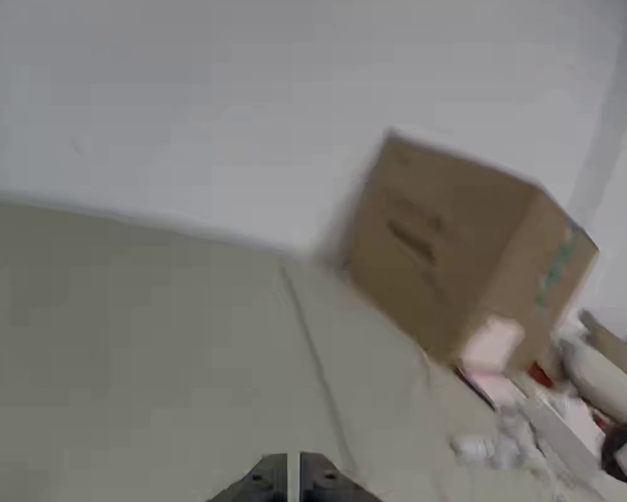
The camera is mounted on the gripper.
How far does the surface at [435, 116] lie from the point of view of this shot?

approximately 1237mm

how far away is the surface at [590, 259] from the camera in this shot

approximately 969mm

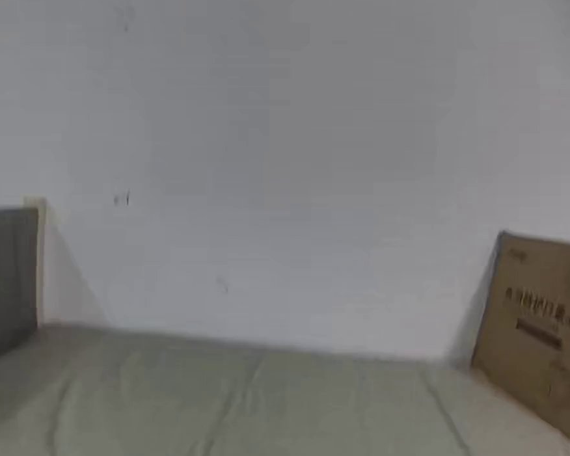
How far does the surface at [431, 78] lie from the point of view of this shot?

approximately 1138mm

how far away is the surface at [380, 107] from the camera in this shot

approximately 1126mm

